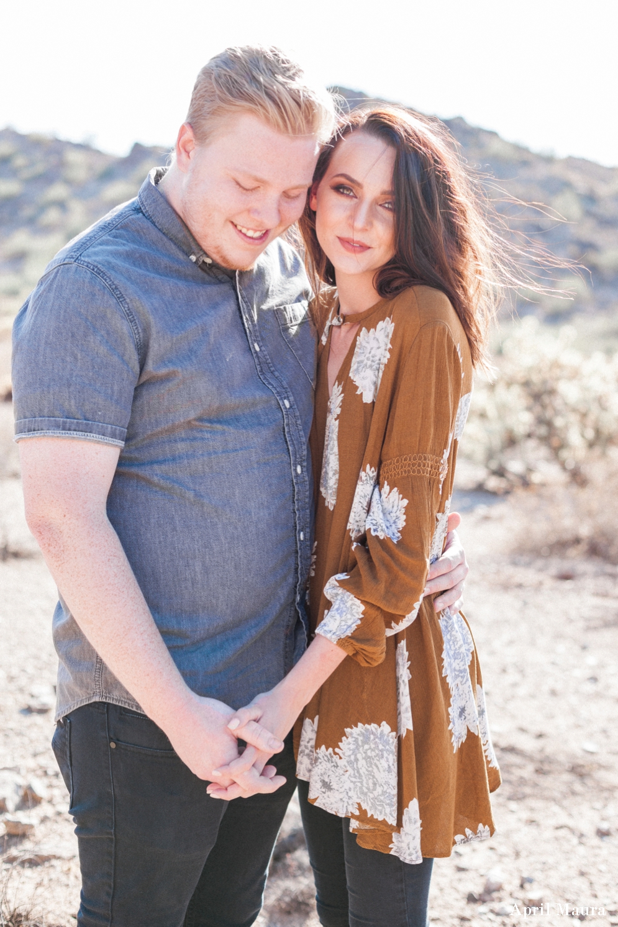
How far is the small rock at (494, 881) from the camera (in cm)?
265.4
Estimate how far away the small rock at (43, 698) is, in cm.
354.5
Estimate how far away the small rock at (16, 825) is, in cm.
265.4
